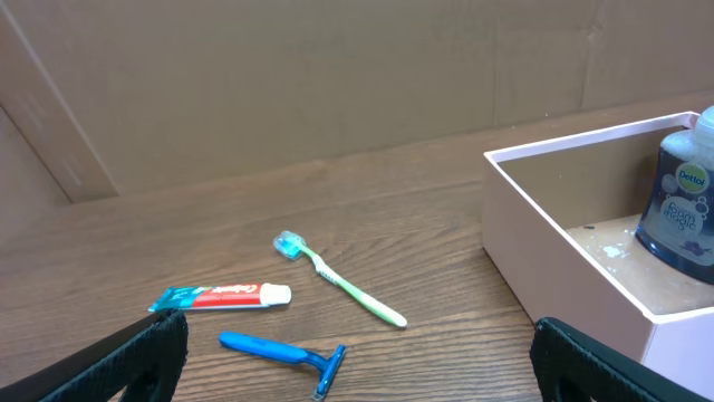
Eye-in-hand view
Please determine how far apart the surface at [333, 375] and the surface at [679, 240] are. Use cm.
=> 29.2 centimetres
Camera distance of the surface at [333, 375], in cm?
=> 26.2 centimetres
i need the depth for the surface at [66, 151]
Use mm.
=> 594 millimetres
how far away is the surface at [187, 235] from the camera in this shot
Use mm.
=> 489 millimetres
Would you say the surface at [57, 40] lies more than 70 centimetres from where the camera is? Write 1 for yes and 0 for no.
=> 0
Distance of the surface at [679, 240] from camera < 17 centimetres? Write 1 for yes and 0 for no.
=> 0
